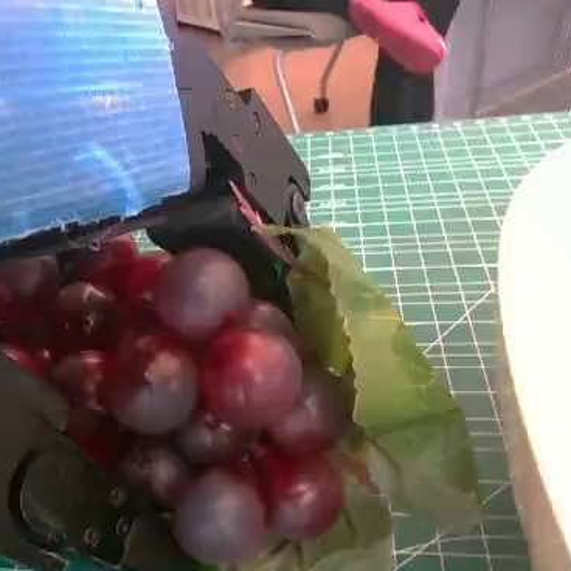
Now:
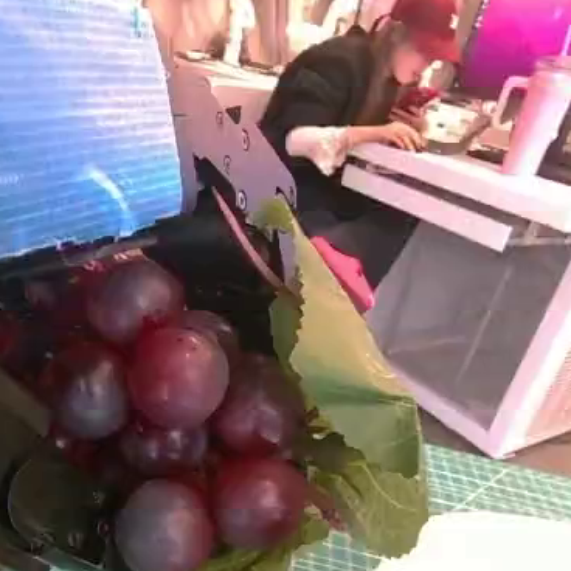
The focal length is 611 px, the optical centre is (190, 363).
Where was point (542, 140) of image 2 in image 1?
out of view
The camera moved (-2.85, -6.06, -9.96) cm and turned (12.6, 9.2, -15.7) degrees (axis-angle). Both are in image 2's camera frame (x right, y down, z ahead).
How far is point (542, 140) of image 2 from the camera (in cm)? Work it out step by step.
In image 1: out of view, so can't triangulate
Estimated depth ≈ 167.7 cm
